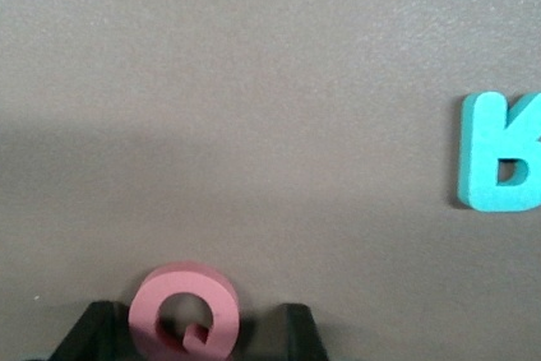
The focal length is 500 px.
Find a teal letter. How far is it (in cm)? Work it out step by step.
Position in the image: (498, 133)
Opposite edges: (508, 211), (513, 106)
Size in pixels = √((513 − 508)² + (211 − 106)²) = 105 px
Real size ≈ 3.0 cm
Distance = focal length × real size ÷ size in pixels = 500 × 3.0 ÷ 105 = 14.3 cm
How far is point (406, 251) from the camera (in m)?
0.15
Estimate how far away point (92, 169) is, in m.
0.15
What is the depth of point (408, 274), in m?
0.15
